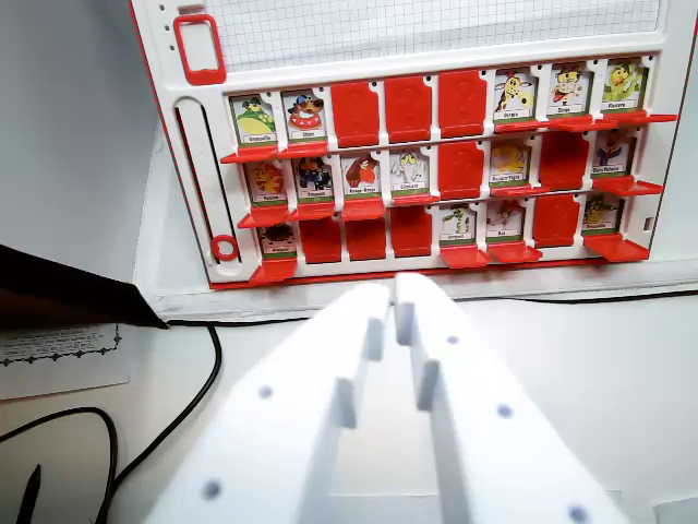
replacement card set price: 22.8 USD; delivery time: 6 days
Q: How much distance separates the camera from the spot at 693,75? Tell me briefly.
A: 0.228 m, roughly.
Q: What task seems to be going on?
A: Handling a picture-card guessing game
Q: please estimate depth for the spot at 610,42
Tell me briefly.
A: Estimated at 0.218 m.
Q: What depth does the camera see the red-and-white game board at 185,164 at? Tell me briefly.
A: Approximately 0.248 m.
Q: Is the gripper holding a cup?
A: No, it isn't
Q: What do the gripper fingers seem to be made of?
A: White plastic
Q: How far does the spot at 332,95 lie from the point of view of this shot? Tell me briefly.
A: The camera is 0.231 m from the spot at 332,95.
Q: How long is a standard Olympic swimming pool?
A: 50 metres
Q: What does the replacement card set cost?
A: The replacement card set costs 22.8 USD.
